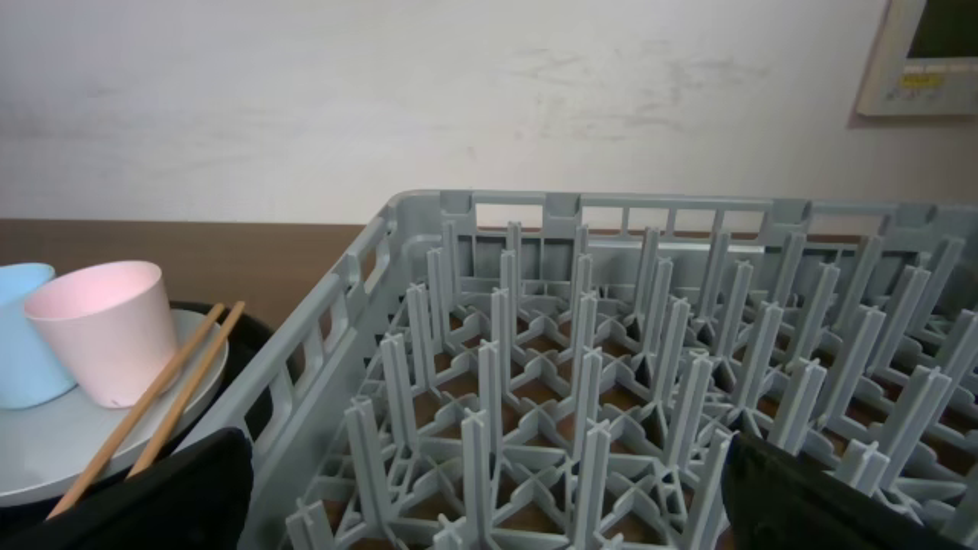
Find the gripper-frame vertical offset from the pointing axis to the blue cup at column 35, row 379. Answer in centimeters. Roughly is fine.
down 14
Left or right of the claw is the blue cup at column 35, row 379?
left
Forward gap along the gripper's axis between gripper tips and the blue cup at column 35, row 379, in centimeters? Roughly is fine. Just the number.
20
